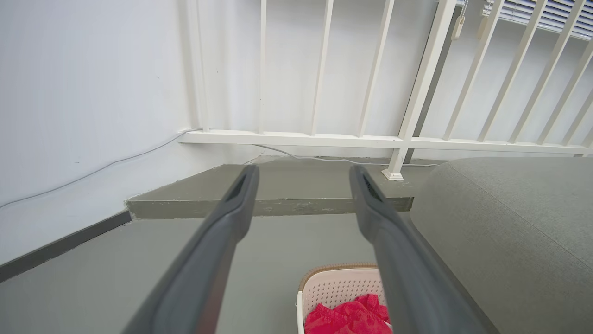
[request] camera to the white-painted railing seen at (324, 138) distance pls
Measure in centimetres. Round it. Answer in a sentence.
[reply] The estimated depth of the white-painted railing seen at (324, 138) from the camera is 86 centimetres.
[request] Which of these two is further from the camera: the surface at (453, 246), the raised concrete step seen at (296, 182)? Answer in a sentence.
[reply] Checking the surface at (453, 246) against the raised concrete step seen at (296, 182), the farther from the camera turns out to be the raised concrete step seen at (296, 182).
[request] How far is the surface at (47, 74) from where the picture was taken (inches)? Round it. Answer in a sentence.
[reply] Along the camera's viewing axis, the surface at (47, 74) is 18 inches out.
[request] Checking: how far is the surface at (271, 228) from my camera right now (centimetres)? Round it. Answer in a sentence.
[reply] The surface at (271, 228) is at a depth of 78 centimetres.
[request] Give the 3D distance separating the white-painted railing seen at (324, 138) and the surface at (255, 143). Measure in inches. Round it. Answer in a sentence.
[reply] The Euclidean distance from the white-painted railing seen at (324, 138) to the surface at (255, 143) measures 10 inches.
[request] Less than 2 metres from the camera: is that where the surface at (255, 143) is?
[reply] yep
